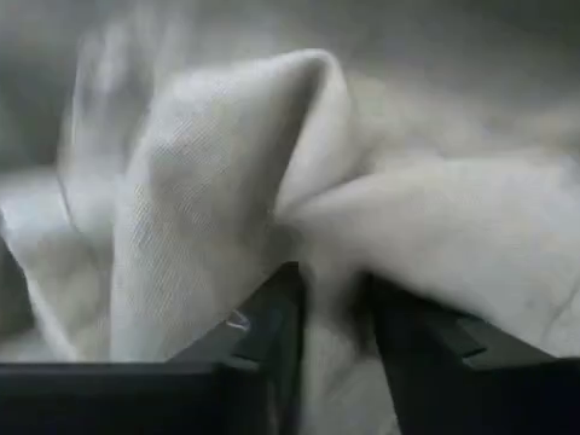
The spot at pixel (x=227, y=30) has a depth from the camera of 0.155 metres.
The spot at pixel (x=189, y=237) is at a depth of 0.110 metres.
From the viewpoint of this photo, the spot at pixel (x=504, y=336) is 0.064 metres away.
